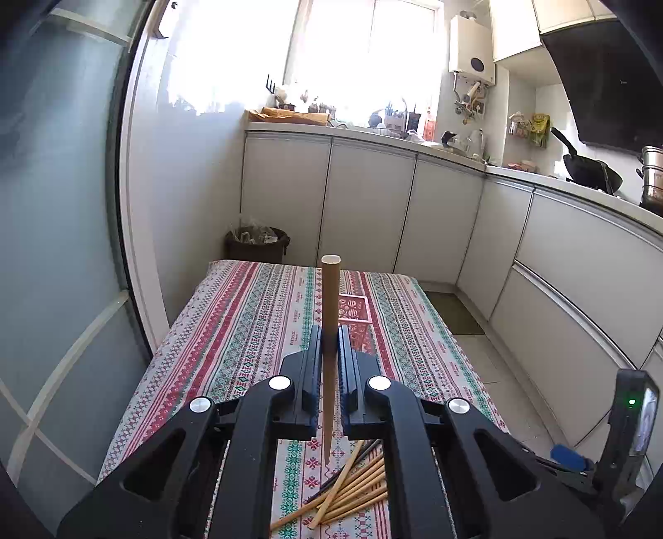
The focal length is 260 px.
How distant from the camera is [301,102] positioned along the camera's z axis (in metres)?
1.43

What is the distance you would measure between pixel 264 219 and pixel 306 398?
1190mm

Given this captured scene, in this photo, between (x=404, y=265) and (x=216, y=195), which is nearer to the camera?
(x=216, y=195)

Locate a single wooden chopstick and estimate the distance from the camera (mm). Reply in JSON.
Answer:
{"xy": [330, 324], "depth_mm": 103}

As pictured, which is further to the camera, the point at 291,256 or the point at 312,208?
the point at 291,256

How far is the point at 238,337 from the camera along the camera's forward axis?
442 mm

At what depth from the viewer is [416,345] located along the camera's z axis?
1.616 ft

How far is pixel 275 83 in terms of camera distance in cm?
125.7

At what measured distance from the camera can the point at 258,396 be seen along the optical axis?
0.210 feet

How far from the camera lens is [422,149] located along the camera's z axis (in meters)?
1.04

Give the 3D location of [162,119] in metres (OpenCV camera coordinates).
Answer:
(-0.378, -0.338, 0.401)

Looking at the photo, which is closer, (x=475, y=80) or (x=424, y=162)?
(x=424, y=162)

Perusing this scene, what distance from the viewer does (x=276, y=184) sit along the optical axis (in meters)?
1.11

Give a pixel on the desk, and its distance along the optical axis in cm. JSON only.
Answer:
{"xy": [232, 332], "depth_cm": 45.2}

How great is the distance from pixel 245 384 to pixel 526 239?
106.2 centimetres

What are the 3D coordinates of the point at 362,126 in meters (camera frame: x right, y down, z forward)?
(0.206, -0.974, 1.517)

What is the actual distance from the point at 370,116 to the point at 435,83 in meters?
0.59

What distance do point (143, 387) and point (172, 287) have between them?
1.233 feet

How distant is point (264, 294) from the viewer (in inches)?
22.88
